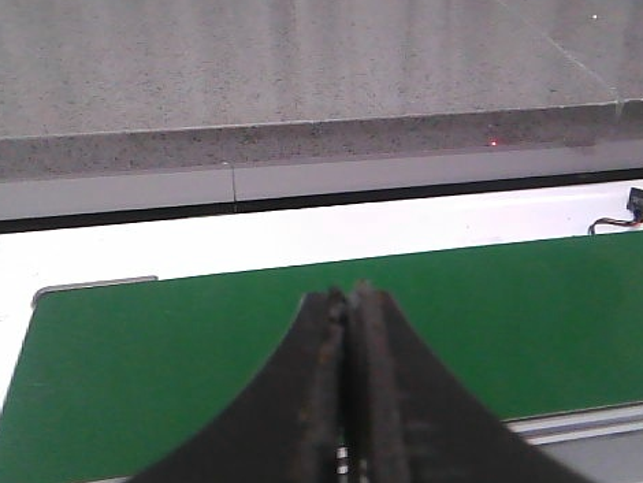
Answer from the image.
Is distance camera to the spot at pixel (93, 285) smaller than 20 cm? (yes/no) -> No
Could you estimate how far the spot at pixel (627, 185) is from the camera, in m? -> 0.682 m
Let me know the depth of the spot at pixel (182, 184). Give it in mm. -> 634 mm
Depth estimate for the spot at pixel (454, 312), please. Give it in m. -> 0.433 m
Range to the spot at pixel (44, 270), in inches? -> 23.0 in
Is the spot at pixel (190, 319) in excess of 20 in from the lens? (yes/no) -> No
